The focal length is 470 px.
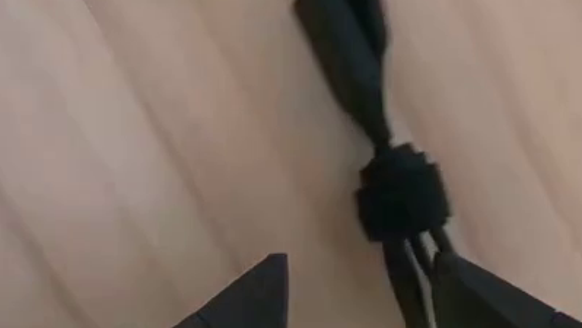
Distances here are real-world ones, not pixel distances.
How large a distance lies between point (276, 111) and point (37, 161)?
2.22 inches

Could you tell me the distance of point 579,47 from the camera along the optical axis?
12.8 cm

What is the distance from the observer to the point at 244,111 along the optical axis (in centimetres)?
11.8

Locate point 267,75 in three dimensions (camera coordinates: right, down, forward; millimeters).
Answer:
(-5, -22, 119)

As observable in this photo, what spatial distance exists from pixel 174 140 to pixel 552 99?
10.1 centimetres

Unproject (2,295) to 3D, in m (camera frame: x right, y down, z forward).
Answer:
(-0.066, 0.030, 0.111)

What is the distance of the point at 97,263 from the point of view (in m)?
0.114

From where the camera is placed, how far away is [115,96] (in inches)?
4.52

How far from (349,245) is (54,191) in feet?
0.235

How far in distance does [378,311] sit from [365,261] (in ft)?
0.045

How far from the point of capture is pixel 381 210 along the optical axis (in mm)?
111

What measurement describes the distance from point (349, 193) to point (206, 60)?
0.048 m

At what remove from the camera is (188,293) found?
0.116 m

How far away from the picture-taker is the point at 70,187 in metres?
0.113

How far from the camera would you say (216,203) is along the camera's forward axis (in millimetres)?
117

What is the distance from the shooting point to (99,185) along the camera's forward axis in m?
0.114

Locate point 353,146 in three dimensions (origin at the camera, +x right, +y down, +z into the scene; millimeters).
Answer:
(16, -4, 121)

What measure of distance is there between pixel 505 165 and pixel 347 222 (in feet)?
0.151
